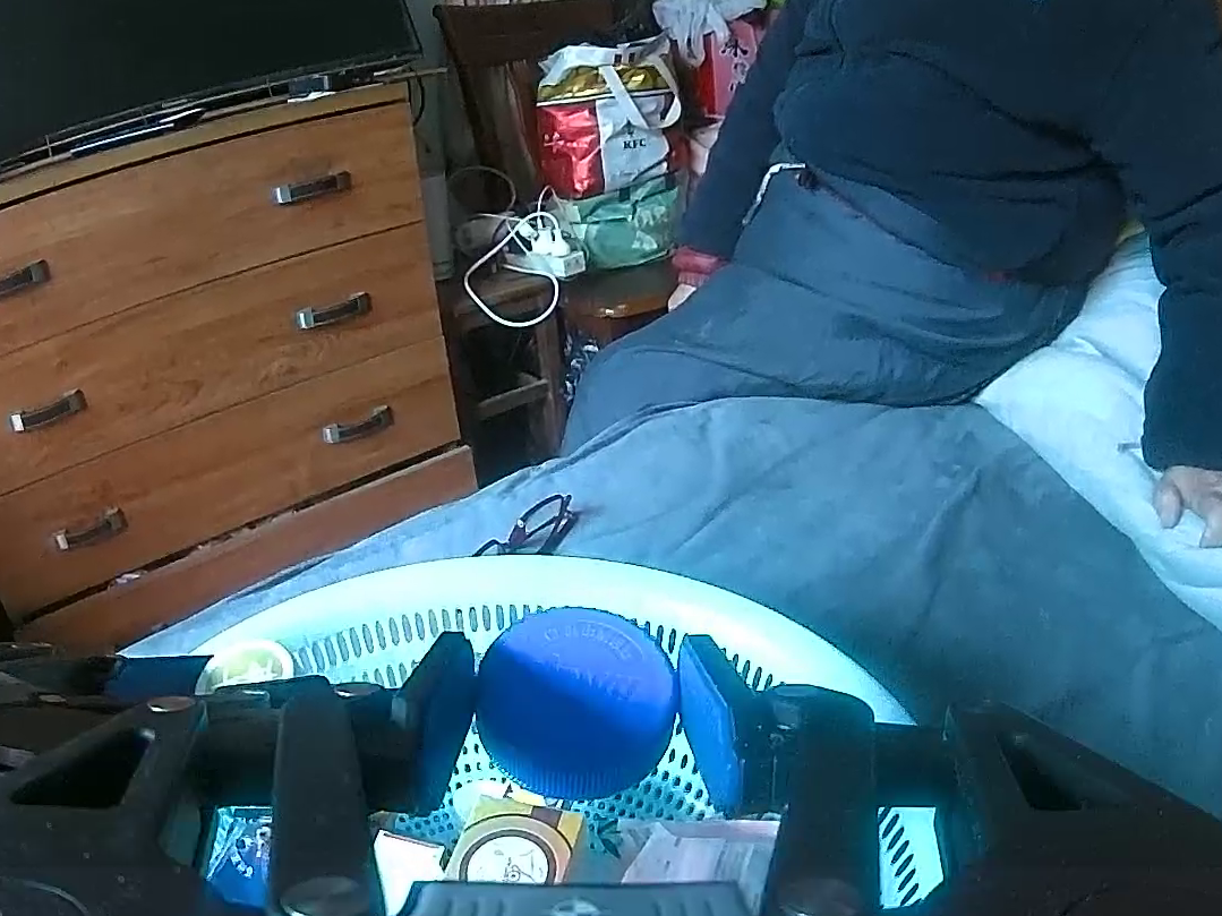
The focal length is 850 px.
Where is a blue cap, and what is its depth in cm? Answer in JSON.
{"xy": [578, 692], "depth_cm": 12.3}
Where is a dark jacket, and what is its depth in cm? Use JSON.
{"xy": [1024, 68], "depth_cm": 56.2}
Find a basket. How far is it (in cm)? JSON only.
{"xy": [370, 625], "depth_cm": 41.1}
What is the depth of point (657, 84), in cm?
146.0
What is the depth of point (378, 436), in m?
1.318
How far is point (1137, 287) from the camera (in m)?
0.701
